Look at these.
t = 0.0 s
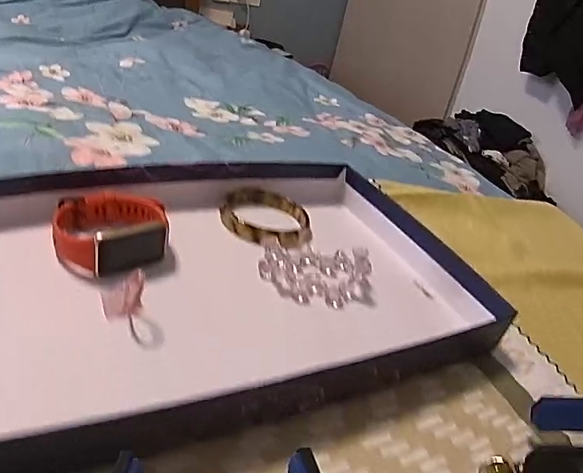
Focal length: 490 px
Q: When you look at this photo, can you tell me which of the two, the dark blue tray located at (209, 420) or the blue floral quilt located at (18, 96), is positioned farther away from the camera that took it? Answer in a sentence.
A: As for the dark blue tray located at (209, 420) and the blue floral quilt located at (18, 96), the farther away is the blue floral quilt.
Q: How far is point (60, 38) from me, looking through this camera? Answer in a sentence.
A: The picture puts point (60, 38) at a depth of 47.4 inches.
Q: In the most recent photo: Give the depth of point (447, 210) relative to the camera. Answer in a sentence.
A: The estimated depth of point (447, 210) from the camera is 17.9 inches.
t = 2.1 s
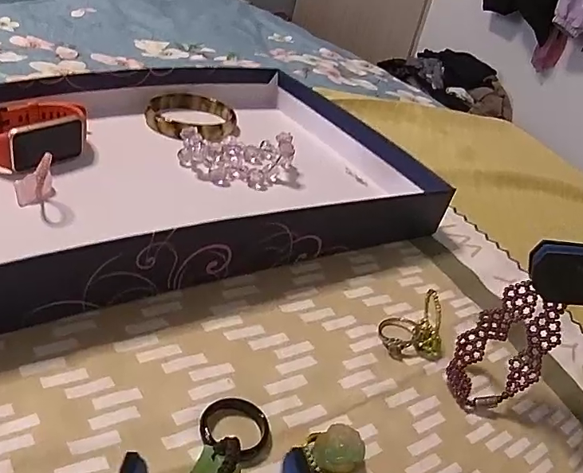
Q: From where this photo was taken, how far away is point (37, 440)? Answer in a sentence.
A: Point (37, 440) lies at roughly 4.8 inches from the camera.
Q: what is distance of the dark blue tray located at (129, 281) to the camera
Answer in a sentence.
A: From the viewpoint of this photo, the dark blue tray located at (129, 281) is 6.8 inches away.
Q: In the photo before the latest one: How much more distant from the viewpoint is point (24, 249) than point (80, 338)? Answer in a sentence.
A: The camera's distance to point (24, 249) is greater than its distance to point (80, 338) by 1.7 inches.
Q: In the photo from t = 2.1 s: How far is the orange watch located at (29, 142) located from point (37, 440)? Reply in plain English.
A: Straight-line distance, the orange watch located at (29, 142) to point (37, 440): 6.5 inches.
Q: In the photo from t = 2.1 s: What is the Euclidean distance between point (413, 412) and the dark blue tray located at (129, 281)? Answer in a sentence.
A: Taking depth into account, point (413, 412) and the dark blue tray located at (129, 281) are 4.6 inches apart.
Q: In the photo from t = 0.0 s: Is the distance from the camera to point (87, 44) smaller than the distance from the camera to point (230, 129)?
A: No.
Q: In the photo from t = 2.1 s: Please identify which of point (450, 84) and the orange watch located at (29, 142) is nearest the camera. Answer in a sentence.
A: The nearer to the camera, of point (450, 84) and the orange watch located at (29, 142), is the orange watch located at (29, 142).
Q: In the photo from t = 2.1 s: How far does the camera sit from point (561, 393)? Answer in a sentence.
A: Point (561, 393) is at a depth of 8.2 inches.
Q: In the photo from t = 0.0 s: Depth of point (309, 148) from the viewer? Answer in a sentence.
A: The distance from the camera to point (309, 148) is 30.5 inches.
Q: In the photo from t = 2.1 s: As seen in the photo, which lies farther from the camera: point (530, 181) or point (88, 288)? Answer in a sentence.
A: Between point (530, 181) and point (88, 288), the object deeper in the scene is point (530, 181).
